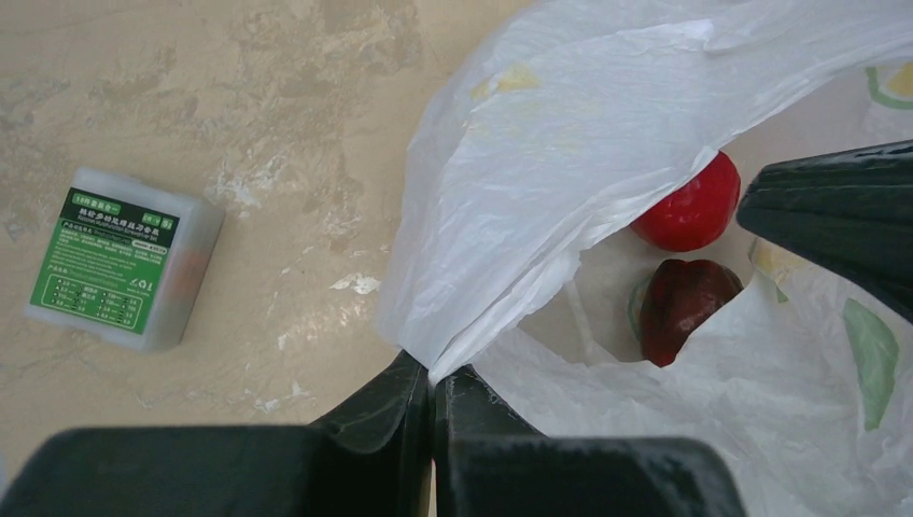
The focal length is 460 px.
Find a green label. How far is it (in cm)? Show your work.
Position in the image: (124, 259)
Opposite edges: (86, 318), (122, 203)
Apparent size = sqrt((122 - 86)**2 + (318 - 203)**2) = 121 px
Real size ~ 7.8 cm
Depth = focal length * real size / apparent size = 460 * 7.8 / 121 = 29.7 cm
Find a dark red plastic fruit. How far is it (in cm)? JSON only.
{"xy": [685, 307], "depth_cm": 29.2}
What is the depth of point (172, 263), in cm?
30.2
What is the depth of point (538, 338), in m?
0.34
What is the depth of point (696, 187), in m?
0.29
